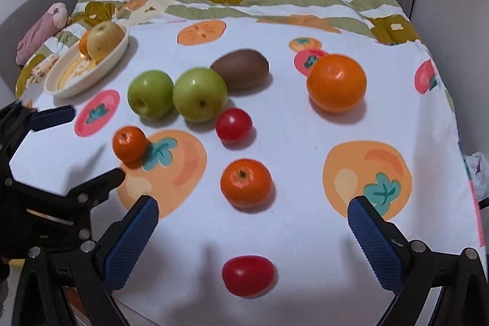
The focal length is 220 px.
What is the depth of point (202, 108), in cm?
20.3
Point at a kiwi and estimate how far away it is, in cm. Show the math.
Position in the image: (243, 69)
Edge pixels: (229, 52), (257, 86)
Size in pixels = sqrt((257 - 229)**2 + (86 - 52)**2) = 44 px
Real size ~ 4.9 cm
Depth = focal length * real size / size in pixels = 220 * 4.9 / 44 = 24.5 cm
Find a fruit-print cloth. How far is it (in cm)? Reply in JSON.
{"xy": [392, 150], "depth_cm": 19.0}
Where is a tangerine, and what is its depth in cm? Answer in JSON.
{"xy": [337, 79], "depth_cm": 19.0}
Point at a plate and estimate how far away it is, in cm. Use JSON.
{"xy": [75, 83], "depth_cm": 25.0}
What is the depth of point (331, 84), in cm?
19.3
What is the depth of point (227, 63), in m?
0.232
